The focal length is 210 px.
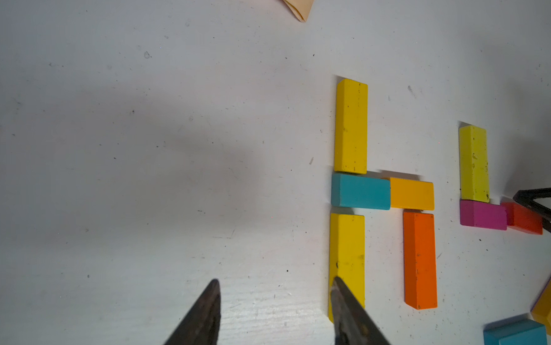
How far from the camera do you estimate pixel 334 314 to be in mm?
91

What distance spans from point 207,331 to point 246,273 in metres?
0.10

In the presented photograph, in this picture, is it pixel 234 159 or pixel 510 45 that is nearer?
pixel 234 159

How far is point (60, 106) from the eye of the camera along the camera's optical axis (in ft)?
0.50

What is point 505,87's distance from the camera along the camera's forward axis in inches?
12.76

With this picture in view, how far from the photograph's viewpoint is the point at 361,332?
2.60 inches

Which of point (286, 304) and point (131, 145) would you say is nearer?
point (131, 145)

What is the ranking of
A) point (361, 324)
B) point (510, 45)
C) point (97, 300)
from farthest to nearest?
point (510, 45)
point (97, 300)
point (361, 324)

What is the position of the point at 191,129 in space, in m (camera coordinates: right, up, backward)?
(-0.072, 0.035, -0.179)

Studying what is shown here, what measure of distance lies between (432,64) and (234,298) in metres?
0.35

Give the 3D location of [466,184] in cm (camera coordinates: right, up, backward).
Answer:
(24.0, -1.4, -26.5)

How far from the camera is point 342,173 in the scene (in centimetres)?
21.5

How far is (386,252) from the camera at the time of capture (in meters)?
0.23

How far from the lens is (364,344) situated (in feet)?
0.20

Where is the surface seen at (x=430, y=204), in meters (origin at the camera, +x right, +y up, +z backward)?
(0.170, -0.032, -0.231)

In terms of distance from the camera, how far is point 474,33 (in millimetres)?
316

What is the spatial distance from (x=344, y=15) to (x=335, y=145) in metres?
0.15

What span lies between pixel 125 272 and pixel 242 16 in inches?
9.11

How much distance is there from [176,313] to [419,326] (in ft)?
0.80

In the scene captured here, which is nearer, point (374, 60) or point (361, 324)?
point (361, 324)

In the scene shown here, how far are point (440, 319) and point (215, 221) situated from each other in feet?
0.88

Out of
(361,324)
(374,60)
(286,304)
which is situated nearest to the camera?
(361,324)

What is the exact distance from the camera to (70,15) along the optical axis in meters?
0.16
